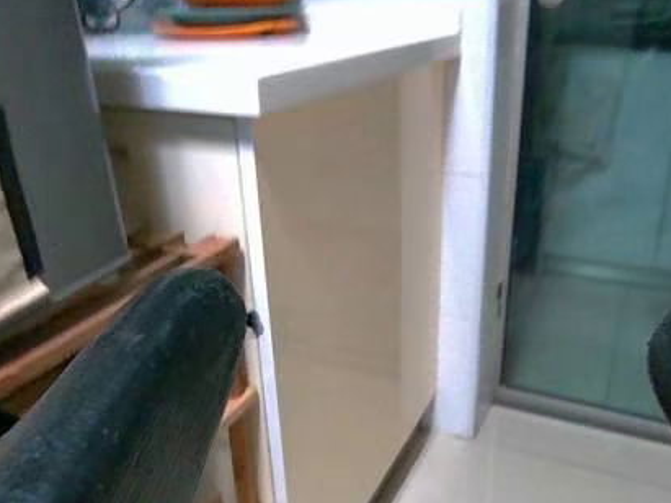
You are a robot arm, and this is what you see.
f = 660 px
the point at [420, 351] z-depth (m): 1.050
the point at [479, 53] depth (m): 0.929
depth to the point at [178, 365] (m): 0.077
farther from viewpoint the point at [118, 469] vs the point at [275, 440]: point at [275, 440]
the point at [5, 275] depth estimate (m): 0.461
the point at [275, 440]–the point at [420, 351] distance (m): 0.369
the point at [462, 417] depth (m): 1.178
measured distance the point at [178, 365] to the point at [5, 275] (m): 0.434
